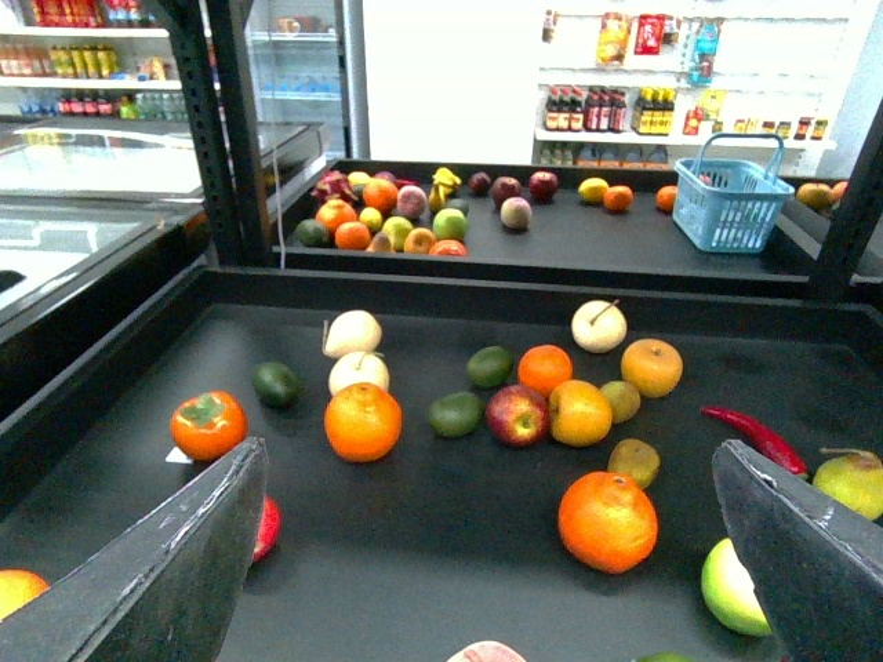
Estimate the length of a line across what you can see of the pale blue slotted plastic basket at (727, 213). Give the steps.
Real size ≈ 25.3 cm
Opposite edges: (678, 191), (793, 194)
Size in the image = √((793 - 678)² + (194 - 191)²) = 115 px
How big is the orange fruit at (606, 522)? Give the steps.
Real size ≈ 9.8 cm
Opposite edges: (569, 552), (645, 492)
Size in the image = √((645 - 569)² + (552 - 492)²) = 97 px
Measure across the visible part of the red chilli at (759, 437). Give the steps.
Real size ≈ 14.4 cm
Opposite edges: (714, 407), (807, 469)
Size in the image = √((807 - 714)² + (469 - 407)²) = 112 px
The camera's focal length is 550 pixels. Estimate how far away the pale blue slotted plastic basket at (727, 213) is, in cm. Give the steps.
Distance = focal length × real size / size in the image = 550 × 25.3 / 115 = 121.0 cm
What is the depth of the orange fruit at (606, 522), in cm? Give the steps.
Distance = focal length × real size / size in the image = 550 × 9.8 / 97 = 55.6 cm
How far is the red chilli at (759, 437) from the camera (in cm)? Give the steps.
Distance = focal length × real size / size in the image = 550 × 14.4 / 112 = 70.7 cm
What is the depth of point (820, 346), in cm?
92.7
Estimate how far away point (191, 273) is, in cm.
99.3
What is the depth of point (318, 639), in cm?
50.4
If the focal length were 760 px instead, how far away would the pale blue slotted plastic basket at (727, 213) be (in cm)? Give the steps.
Distance = focal length × real size / size in the image = 760 × 25.3 / 115 = 167.2 cm
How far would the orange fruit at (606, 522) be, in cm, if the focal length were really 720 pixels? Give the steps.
Distance = focal length × real size / size in the image = 720 × 9.8 / 97 = 72.7 cm
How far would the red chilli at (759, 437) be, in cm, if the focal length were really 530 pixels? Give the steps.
Distance = focal length × real size / size in the image = 530 × 14.4 / 112 = 68.1 cm
